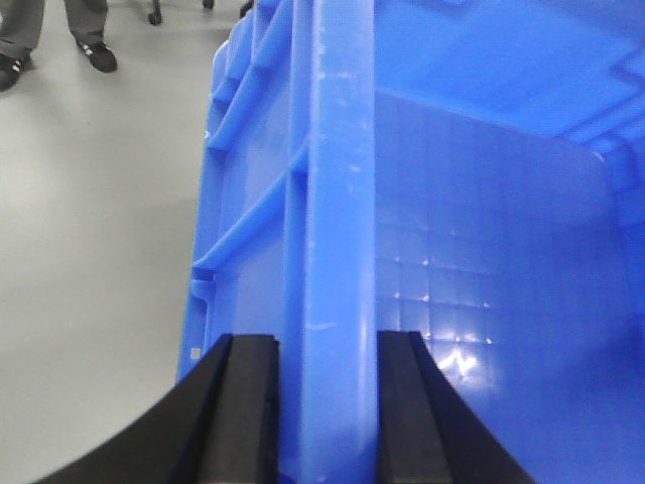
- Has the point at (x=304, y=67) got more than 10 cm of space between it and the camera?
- yep
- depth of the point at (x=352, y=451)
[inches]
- Depth: 3.6 in.
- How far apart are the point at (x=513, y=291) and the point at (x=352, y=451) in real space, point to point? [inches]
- Estimated: 10.2 in.
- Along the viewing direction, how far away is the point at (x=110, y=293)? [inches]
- About 48.9 in from the camera.
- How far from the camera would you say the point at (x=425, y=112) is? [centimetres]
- I'd estimate 34.6 cm.
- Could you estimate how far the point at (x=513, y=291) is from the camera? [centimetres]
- Maybe 32.0 cm.
